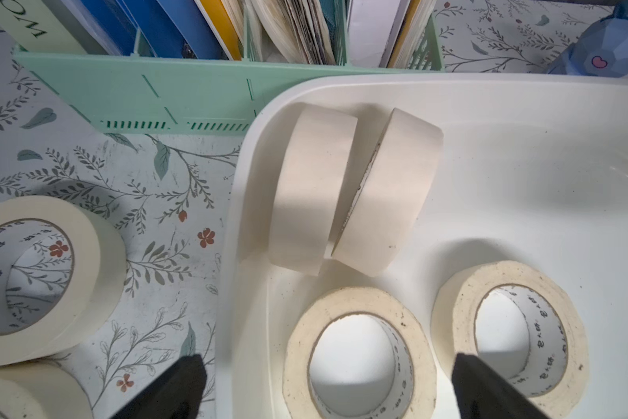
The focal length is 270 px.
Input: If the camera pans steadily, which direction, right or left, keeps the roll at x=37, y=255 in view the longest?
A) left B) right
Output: A
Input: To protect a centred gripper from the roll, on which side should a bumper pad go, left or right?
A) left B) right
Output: A
